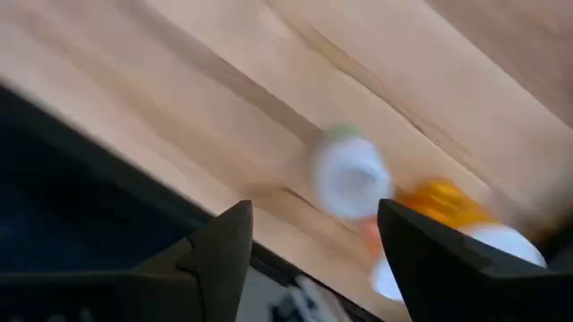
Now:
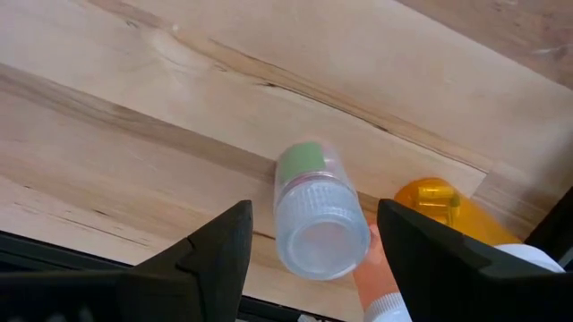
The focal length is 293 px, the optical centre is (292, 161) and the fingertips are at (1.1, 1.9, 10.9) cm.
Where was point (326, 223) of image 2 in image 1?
[354, 170]
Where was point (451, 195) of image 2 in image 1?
[460, 197]
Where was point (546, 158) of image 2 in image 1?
[547, 190]
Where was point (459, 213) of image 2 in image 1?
[463, 214]
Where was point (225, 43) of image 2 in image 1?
[317, 29]
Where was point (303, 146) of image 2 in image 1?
[346, 129]
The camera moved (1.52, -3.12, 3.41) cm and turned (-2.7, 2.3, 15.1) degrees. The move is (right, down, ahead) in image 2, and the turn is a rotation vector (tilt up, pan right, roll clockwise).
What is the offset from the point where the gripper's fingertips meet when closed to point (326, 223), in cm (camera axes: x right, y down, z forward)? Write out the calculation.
Match in image 1: (354, 170)
Lens distortion: small
Without the rotation = (354, 170) rotated by (2.7, -2.3, -15.1) degrees = (340, 142)
Disparity in y = 142 - 223 = -81 px
Pixels from centre = 142 - 161 = -19 px
Depth = (focal length × move down - pixels from centre × move ahead) / disparity = (293 × (-3.12) - (-19) × 3.41) / (-81) = (-914.16 - (-64.79)) / (-81) = -849.37 / (-81) = 10.5 cm
Right of the camera = (x - centre x) × depth / focal length = (326 - 292) × 10.5 / 293 = 1.2 cm
Down from the camera = (y - centre y) × depth / focal length = (223 - 161) × 10.5 / 293 = 2.2 cm
From the fingertips = (right, down, depth) - fingertips = (1.2, 2.2, 10.5) - (1.1, 1.9, 10.9) = (0.1, 0.3, -0.4) cm
Between the fingers? yes
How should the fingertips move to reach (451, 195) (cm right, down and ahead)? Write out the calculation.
Match in image 1: (460, 197)
Lens distortion: small
Without the rotation = (460, 197) rotated by (2.7, -2.3, -15.1) degrees = (446, 140)
Disparity in y = 140 - 195 = -55 px
Pixels from centre = 140 - 161 = -21 px
Depth = (focal length × move down - pixels from centre × move ahead) / disparity = (293 × (-3.12) - (-21) × 3.41) / (-55) = (-914.16 - (-71.61)) / (-55) = -842.55 / (-55) = 15.3 cm
Right of the camera = (x - centre x) × depth / focal length = (451 - 292) × 15.3 / 293 = 8.3 cm
Down from the camera = (y - centre y) × depth / focal length = (195 - 161) × 15.3 / 293 = 1.8 cm
From the fingertips = (right, down, depth) - fingertips = (8.3, 1.8, 15.3) - (1.1, 1.9, 10.9) = (7.2, -0.1, 4.4) cm
Between the fingers? no
